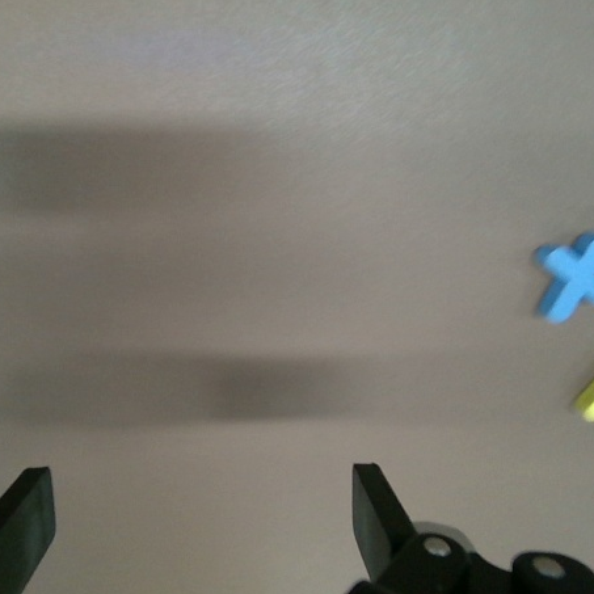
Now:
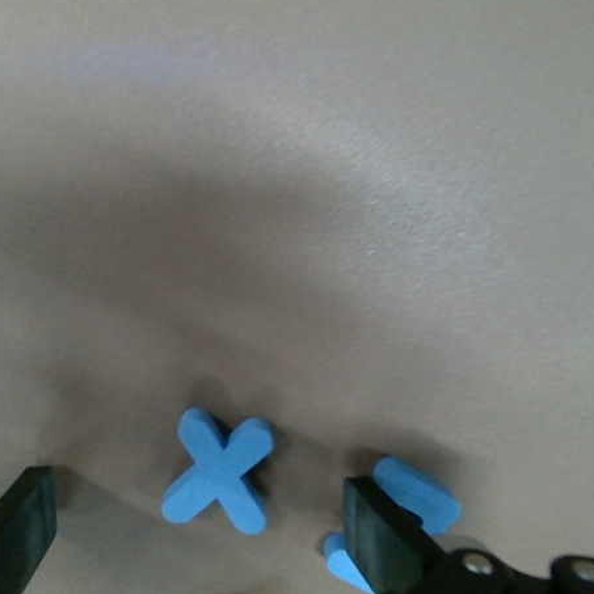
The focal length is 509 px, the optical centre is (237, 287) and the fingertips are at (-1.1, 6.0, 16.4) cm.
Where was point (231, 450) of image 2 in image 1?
[584, 259]
